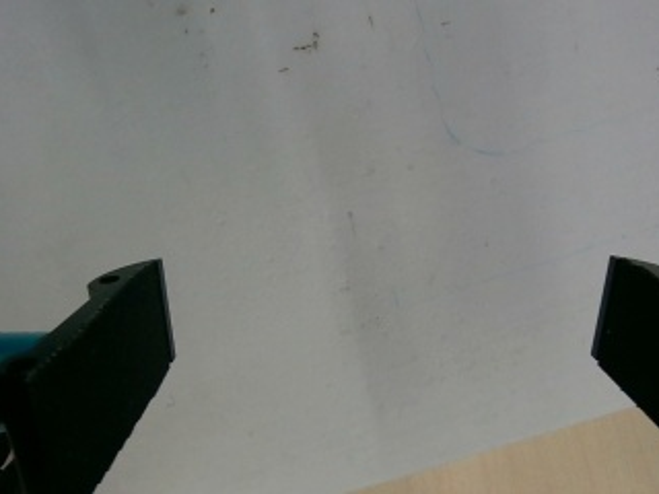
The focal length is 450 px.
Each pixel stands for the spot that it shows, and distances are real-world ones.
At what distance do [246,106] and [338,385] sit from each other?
176 mm

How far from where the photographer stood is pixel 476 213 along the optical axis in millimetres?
262

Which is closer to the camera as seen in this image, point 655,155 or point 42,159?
point 42,159

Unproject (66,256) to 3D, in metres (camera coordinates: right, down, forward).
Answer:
(-0.146, 0.005, 0.250)

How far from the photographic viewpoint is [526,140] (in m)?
0.253

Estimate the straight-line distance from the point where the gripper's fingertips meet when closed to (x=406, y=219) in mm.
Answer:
152

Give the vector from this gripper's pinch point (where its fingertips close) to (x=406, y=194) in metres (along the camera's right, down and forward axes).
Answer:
(0.034, -0.036, 0.143)

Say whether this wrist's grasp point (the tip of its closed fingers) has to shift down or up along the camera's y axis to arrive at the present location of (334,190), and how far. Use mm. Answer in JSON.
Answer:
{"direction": "up", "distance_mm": 38}

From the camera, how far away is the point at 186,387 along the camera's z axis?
275 mm

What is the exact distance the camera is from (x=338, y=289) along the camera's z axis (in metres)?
0.267

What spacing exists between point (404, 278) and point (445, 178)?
6.4 cm

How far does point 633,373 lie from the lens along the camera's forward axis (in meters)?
0.088

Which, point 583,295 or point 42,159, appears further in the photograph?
point 583,295

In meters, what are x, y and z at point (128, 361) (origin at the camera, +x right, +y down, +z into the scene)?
(-0.037, 0.021, 0.082)

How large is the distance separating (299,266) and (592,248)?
0.180 meters

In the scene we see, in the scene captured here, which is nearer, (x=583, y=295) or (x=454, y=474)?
(x=583, y=295)

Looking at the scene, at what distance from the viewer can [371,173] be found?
0.251 meters

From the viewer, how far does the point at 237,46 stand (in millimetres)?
229

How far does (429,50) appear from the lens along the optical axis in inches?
9.32

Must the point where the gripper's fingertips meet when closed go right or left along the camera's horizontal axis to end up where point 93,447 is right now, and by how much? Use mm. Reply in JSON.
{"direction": "left", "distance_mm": 47}

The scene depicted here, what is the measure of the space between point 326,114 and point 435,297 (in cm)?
12.6

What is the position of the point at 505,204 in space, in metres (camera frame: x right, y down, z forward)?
(0.104, -0.025, 0.262)

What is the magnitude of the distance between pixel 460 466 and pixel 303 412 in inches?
4.66

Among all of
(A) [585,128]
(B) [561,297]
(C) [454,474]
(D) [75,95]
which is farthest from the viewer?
(C) [454,474]

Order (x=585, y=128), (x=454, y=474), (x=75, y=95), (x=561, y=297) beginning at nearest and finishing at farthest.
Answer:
(x=75, y=95), (x=585, y=128), (x=561, y=297), (x=454, y=474)

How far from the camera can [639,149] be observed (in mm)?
260

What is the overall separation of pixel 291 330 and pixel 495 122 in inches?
6.62
